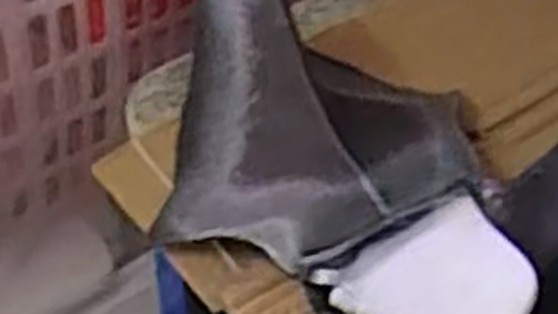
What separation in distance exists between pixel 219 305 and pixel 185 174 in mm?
68

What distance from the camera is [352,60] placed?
59.8 centimetres

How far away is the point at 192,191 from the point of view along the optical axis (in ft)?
1.744

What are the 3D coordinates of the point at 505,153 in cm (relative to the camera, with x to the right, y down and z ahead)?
(11.4, -0.2, 57.4)

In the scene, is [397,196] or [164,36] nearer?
[397,196]

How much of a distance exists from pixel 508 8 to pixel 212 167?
0.198 meters

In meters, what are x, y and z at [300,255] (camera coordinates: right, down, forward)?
(0.009, 0.042, 0.486)

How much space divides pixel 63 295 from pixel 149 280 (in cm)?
6.0

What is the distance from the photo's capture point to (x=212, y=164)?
540 mm

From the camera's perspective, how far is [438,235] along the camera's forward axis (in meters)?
0.490

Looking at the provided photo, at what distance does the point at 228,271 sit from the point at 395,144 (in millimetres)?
94

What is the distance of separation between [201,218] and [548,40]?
8.56 inches

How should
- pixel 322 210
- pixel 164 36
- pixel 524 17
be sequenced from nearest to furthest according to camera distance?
pixel 322 210, pixel 524 17, pixel 164 36

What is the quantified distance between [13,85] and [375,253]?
0.312 metres

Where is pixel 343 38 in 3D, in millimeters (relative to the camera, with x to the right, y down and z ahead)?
(34, -63, 611)

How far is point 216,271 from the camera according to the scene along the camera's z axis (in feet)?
1.698

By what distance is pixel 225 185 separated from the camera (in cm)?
52.3

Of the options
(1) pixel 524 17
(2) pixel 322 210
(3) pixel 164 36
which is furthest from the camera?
(3) pixel 164 36

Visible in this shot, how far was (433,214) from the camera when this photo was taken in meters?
0.502

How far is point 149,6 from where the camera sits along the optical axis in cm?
77.4

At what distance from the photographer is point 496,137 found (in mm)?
578

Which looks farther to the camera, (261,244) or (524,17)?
(524,17)
